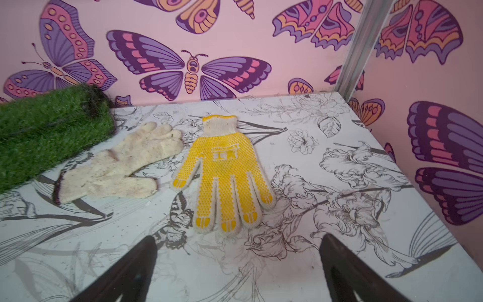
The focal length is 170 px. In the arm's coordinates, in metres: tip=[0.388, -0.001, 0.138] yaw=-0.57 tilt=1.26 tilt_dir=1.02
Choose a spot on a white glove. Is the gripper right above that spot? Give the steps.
White glove: at (125, 164)
Going straight down, the gripper lands at: (244, 289)
Offset right in the image ~ -0.212 m
Offset up in the image ~ 0.164 m
Image right, in the arm's axes = (cos(yaw), sin(yaw)) = (cos(-0.57), sin(-0.57)) = (0.842, -0.540)
Image up, in the arm's axes = (-sin(yaw), cos(yaw)) = (0.540, 0.842)
Move = offset right * image right + offset up * image up = -0.212 * (0.842, -0.540) + 0.164 * (0.540, 0.842) = (-0.090, 0.253) m
Target = tip + move = (0.388, -0.001) + (-0.090, 0.253) = (0.298, 0.252) m
Distance to move = sqrt((-0.090)**2 + 0.253**2) = 0.269 m
Lined up (within 0.02 m)? 0.269 >= 0.02, so no
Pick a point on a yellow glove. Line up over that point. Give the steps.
Yellow glove: at (224, 175)
Going straight down, the gripper lands at: (244, 289)
Offset right in the image ~ -0.030 m
Offset up in the image ~ 0.141 m
Image right, in the arm's axes = (cos(yaw), sin(yaw)) = (cos(-0.57), sin(-0.57)) = (0.842, -0.540)
Image up, in the arm's axes = (-sin(yaw), cos(yaw)) = (0.540, 0.842)
Move = offset right * image right + offset up * image up = -0.030 * (0.842, -0.540) + 0.141 * (0.540, 0.842) = (0.051, 0.135) m
Target = tip + move = (0.388, -0.001) + (0.051, 0.135) = (0.439, 0.134) m
Distance to move = sqrt(0.051**2 + 0.135**2) = 0.144 m
Lined up before moving (within 0.02 m)? 0.144 >= 0.02, so no
